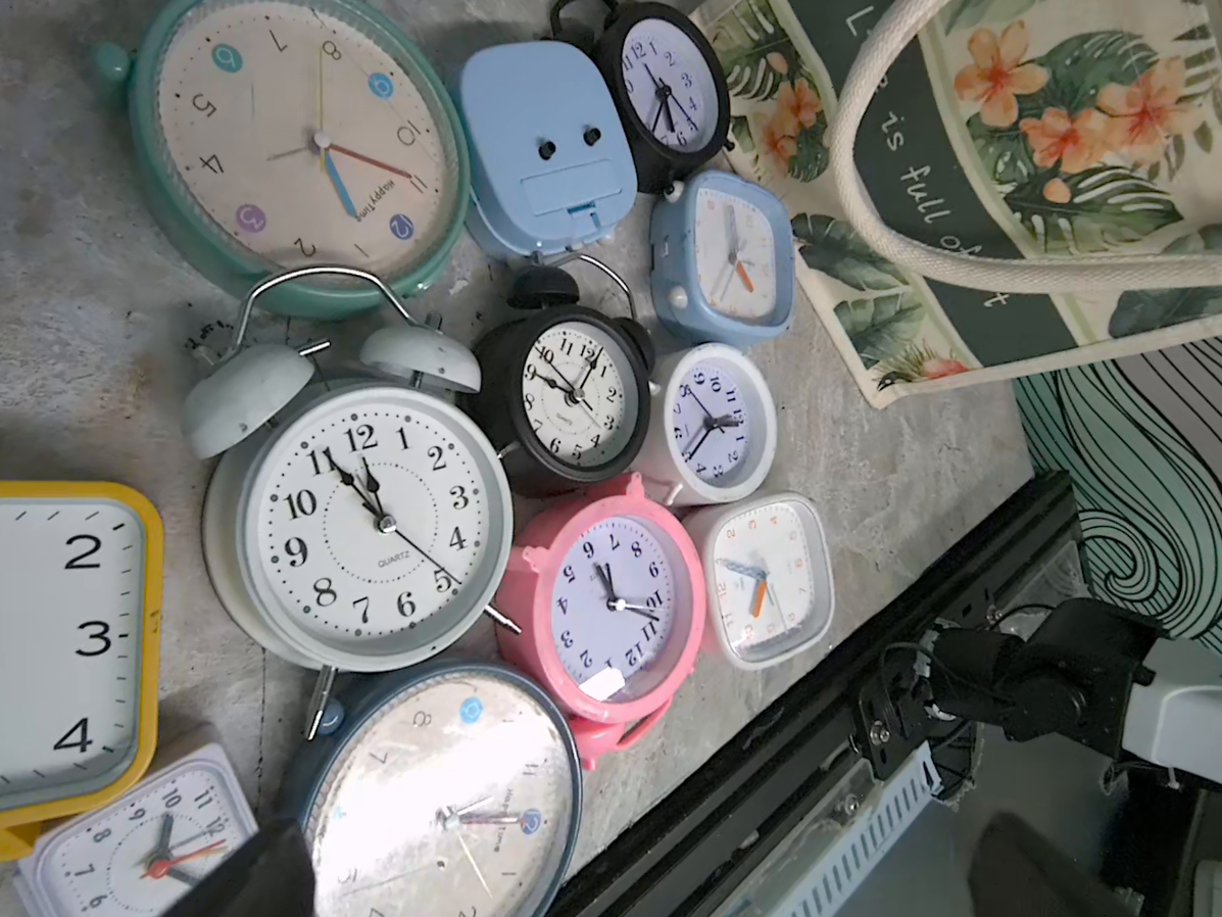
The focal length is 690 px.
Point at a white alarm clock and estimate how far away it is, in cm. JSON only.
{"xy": [706, 451], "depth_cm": 39.8}
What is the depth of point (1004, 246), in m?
0.38
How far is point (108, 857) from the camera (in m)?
0.23
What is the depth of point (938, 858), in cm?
53.3
